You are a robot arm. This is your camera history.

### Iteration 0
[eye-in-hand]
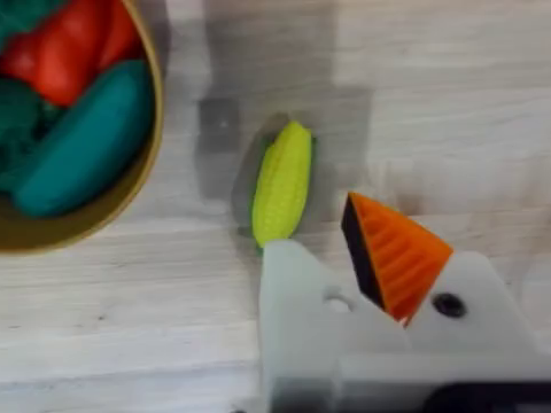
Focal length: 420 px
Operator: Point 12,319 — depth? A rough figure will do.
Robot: 30 centimeters from the camera.

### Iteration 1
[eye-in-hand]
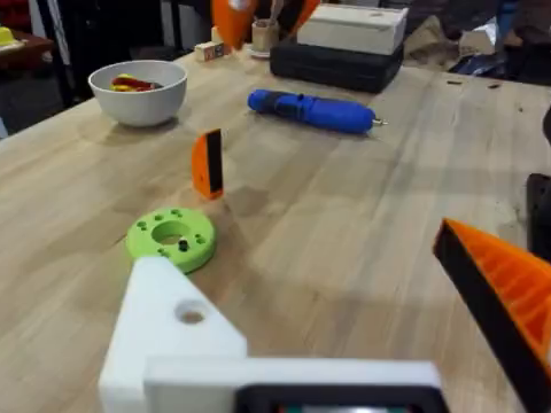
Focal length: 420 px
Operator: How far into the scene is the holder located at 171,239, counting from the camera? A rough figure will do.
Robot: About 43 centimeters from the camera.
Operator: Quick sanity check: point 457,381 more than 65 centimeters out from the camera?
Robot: No
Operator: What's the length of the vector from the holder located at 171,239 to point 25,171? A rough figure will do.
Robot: I get 26 centimeters.

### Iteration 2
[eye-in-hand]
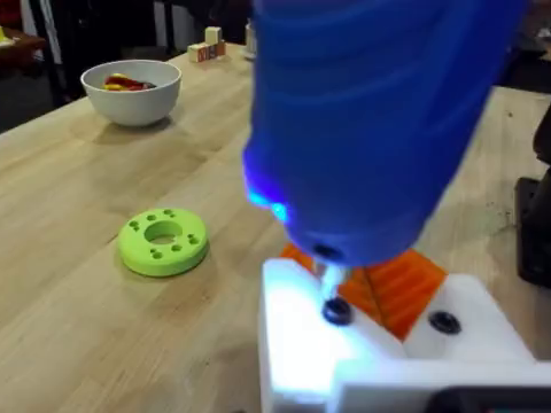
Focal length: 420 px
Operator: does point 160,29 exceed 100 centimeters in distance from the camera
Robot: Yes
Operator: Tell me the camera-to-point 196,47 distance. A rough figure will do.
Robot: I'd estimate 92 centimeters.
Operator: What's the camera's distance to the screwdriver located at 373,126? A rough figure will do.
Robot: Around 7 centimeters.

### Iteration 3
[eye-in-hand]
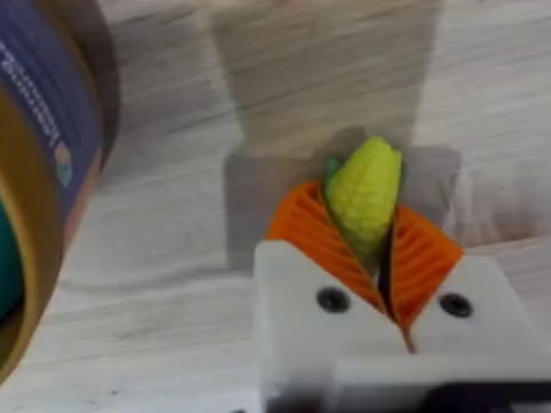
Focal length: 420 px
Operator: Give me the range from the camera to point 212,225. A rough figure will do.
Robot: Maybe 20 centimeters.
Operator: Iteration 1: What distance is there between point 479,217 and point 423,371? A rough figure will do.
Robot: Roughly 43 centimeters.
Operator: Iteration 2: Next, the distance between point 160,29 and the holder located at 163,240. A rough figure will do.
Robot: 224 centimeters
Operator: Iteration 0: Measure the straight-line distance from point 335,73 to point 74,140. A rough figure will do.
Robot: ~17 centimeters
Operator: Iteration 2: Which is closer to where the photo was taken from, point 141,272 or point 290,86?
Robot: I'd say point 290,86.
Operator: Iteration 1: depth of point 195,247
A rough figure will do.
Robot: Around 40 centimeters.
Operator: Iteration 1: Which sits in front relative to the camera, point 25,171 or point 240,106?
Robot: Point 25,171 is nearer.
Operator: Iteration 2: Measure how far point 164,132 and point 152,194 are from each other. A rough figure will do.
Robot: I'd say 17 centimeters.
